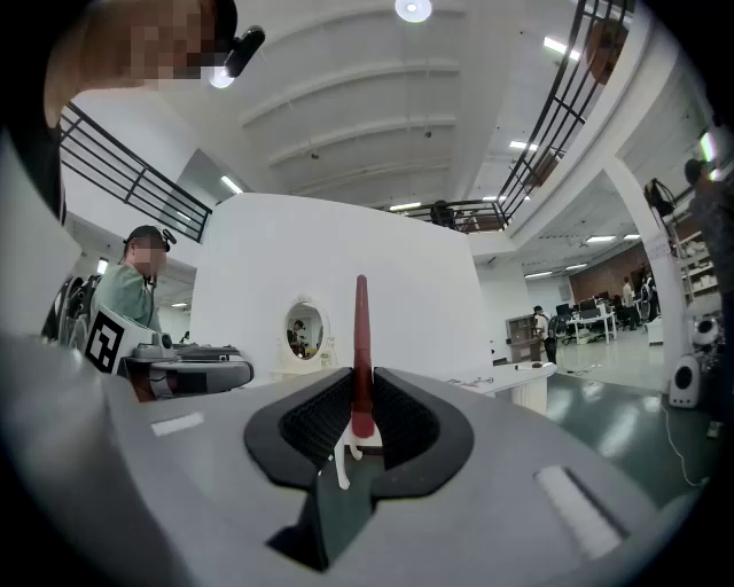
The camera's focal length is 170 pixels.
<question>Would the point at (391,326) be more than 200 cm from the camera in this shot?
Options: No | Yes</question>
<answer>No</answer>
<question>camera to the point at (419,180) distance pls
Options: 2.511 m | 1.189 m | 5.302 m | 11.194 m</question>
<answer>5.302 m</answer>
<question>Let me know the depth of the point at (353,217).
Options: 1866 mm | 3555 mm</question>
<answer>1866 mm</answer>
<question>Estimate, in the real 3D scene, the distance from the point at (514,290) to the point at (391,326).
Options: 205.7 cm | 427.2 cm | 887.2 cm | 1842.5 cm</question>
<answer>427.2 cm</answer>
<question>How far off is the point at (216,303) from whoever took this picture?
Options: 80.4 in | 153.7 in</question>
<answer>80.4 in</answer>
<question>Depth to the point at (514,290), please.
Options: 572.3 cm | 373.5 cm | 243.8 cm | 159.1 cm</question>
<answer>373.5 cm</answer>
